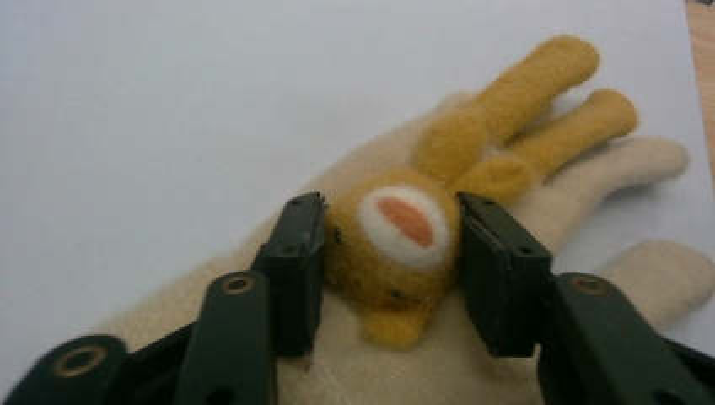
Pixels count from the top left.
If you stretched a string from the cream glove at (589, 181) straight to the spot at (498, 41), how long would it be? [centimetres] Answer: Straight line: 11.0 cm.
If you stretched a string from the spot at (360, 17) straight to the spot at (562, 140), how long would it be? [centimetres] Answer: Straight line: 12.9 cm.
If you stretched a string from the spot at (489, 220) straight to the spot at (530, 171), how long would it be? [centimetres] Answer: Straight line: 2.6 cm.
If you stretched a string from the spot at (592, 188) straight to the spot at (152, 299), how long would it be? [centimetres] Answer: Straight line: 13.0 cm.
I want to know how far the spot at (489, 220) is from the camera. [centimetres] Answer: About 8.3 cm.
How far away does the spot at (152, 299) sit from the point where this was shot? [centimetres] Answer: The spot at (152, 299) sits about 10.0 cm away.
